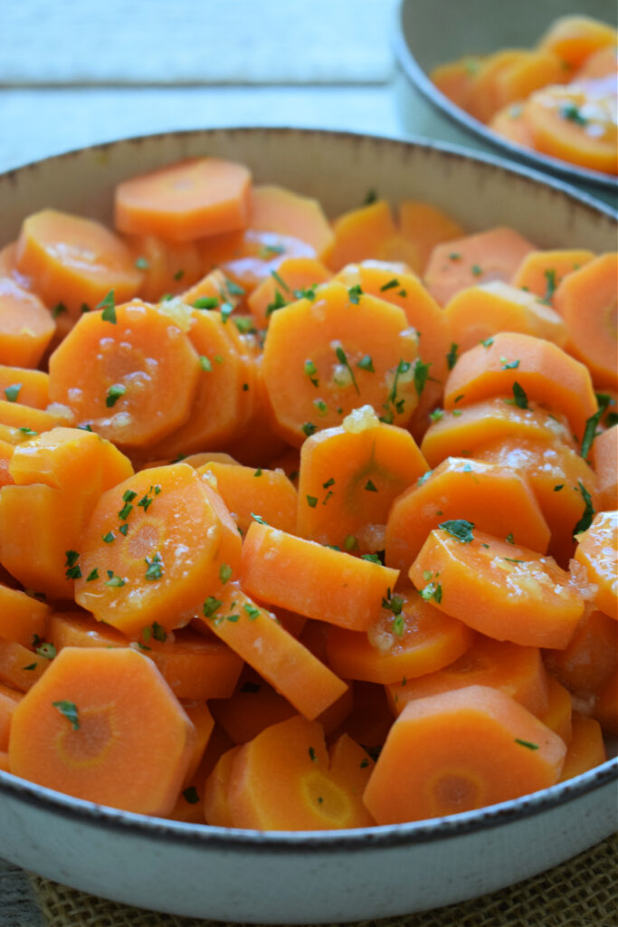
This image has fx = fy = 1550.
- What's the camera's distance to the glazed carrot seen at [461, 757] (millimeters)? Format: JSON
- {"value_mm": 245}
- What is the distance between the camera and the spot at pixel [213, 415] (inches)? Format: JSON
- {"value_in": 11.9}
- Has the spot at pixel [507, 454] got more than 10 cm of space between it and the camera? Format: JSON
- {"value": true}
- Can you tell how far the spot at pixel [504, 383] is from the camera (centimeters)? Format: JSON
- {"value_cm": 29.5}
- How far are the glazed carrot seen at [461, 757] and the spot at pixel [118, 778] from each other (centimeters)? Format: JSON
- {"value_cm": 5.4}
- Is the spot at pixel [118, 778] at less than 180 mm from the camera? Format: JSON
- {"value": false}
